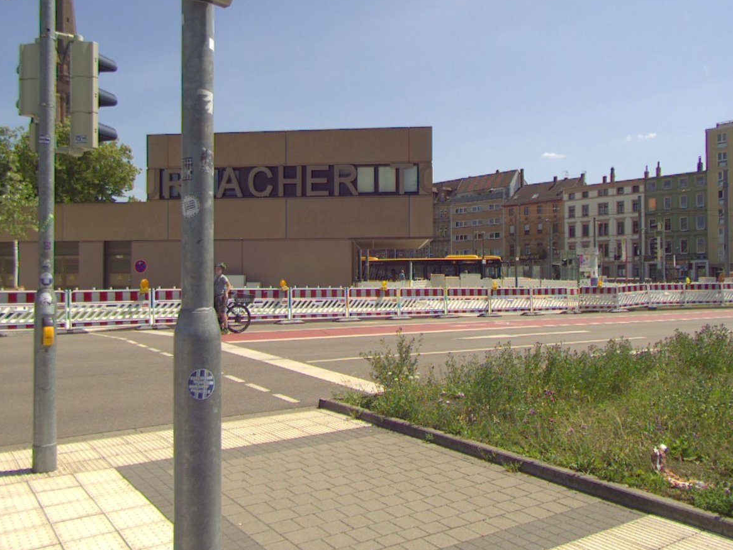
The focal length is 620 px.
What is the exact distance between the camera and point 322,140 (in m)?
27.2

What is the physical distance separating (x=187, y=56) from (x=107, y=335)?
11.7 m

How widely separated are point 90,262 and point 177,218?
1109 inches

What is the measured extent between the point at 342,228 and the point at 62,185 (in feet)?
182

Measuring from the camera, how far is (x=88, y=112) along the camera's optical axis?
4629 mm

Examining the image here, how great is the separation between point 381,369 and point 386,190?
21.0 meters

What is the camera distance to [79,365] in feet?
29.1

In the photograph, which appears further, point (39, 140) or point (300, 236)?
point (300, 236)

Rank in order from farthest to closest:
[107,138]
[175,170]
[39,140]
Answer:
[107,138] → [39,140] → [175,170]

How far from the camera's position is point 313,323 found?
654 inches

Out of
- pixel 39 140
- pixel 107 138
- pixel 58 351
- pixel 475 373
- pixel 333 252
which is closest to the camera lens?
pixel 39 140

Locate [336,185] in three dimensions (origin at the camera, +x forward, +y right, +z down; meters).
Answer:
(29.81, -1.49, -4.17)

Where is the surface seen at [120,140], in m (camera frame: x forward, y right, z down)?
(74.77, -30.70, -16.18)

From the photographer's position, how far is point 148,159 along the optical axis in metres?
27.4

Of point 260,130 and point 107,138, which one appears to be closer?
point 260,130

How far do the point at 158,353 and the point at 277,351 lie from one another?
6.66 feet

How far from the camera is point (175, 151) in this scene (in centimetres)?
197

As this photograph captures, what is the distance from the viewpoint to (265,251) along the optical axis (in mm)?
27287

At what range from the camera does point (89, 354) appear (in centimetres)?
993

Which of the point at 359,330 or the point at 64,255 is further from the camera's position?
the point at 64,255

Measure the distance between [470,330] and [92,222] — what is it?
19611 millimetres

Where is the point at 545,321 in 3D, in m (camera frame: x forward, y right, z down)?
(18.50, 5.15, 1.30)

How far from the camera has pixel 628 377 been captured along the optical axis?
24.9 ft
